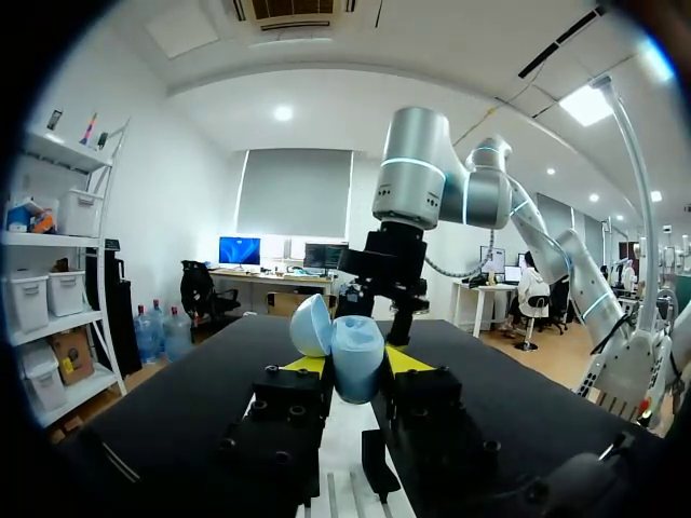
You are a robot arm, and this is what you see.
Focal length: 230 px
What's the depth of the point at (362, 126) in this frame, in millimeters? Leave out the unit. 2255
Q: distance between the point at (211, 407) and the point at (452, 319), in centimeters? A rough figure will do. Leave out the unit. 294
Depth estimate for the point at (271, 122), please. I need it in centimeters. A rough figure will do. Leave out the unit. 210
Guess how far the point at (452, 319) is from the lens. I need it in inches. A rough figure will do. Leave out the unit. 107
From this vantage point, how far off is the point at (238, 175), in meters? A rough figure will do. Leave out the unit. 2.77
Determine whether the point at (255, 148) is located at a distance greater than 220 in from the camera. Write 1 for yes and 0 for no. 0
